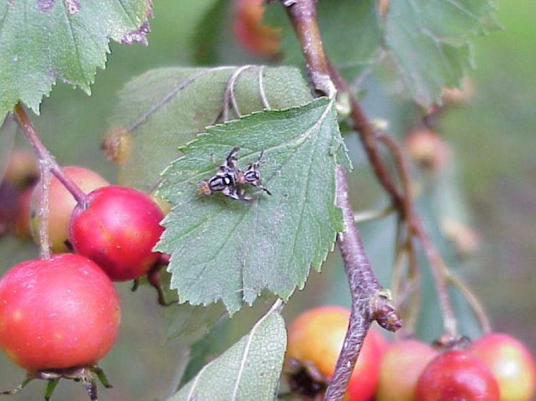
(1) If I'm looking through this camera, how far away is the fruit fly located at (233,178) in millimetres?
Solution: 120 mm
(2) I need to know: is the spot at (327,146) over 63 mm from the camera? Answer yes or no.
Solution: yes
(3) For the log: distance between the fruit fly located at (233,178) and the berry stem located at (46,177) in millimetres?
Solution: 19 mm
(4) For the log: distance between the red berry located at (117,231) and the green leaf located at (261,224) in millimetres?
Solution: 14 mm
